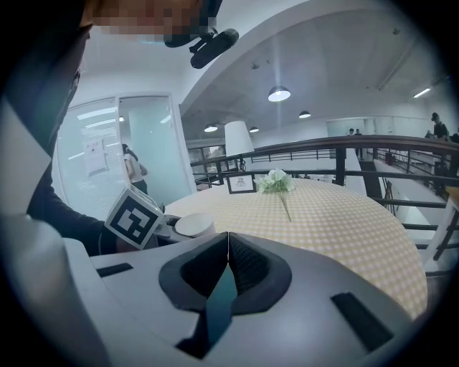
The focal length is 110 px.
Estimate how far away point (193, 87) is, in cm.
130.2
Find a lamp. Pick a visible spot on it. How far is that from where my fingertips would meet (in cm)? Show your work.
Where the fingertips would meet: pixel (223, 232), depth: about 10.7 cm
Lamp: pixel (238, 142), depth: about 52.7 cm
Forward = object depth - fingertip depth = 52.7 - 10.7 = 42.0 cm
Right of the fingertips: about 5.1 cm
Down from the fingertips: about -25.2 cm
Distance = sqrt(forward^2 + right^2 + down^2) = sqrt(42.0^2 + 5.1^2 + (-25.2)^2) = 49.2 cm
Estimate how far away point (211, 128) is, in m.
3.869
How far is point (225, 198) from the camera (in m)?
0.555
